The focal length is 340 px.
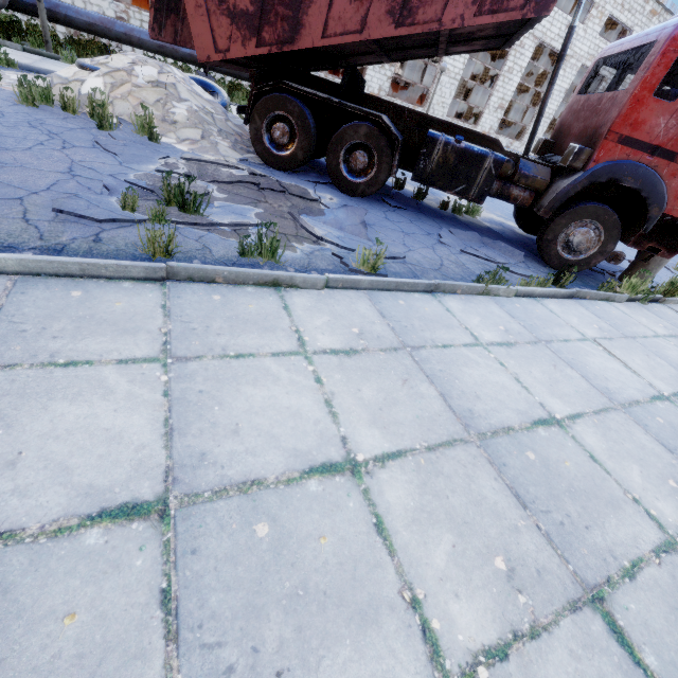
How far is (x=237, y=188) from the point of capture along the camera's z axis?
17.8ft

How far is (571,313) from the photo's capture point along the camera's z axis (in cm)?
510

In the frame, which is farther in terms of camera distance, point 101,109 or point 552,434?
point 101,109

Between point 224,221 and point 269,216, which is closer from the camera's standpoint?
point 224,221

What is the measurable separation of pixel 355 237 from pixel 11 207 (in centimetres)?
387

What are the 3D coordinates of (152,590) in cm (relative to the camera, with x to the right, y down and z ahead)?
(-74, 100, 135)

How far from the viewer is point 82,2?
44.5 feet

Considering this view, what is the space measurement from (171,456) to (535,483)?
232 centimetres

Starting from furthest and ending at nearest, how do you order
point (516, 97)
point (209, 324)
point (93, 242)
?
point (516, 97) → point (93, 242) → point (209, 324)

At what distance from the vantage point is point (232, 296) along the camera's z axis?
3070mm

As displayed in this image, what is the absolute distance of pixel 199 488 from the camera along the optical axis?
170 cm

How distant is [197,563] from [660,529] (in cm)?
293

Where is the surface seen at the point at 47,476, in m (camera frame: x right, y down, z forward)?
(-1.35, 0.63, 1.56)

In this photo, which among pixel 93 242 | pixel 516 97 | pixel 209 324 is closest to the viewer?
pixel 209 324

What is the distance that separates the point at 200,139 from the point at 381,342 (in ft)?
20.0

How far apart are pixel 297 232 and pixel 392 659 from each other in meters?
4.36

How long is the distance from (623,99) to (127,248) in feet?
23.7

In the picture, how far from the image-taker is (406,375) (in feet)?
9.37

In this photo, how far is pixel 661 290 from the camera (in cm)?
700

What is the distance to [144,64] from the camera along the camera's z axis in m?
6.82

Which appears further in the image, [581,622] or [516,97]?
[516,97]

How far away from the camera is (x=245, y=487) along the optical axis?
5.79ft

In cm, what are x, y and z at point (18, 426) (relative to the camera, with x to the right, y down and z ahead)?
(-161, 44, 170)
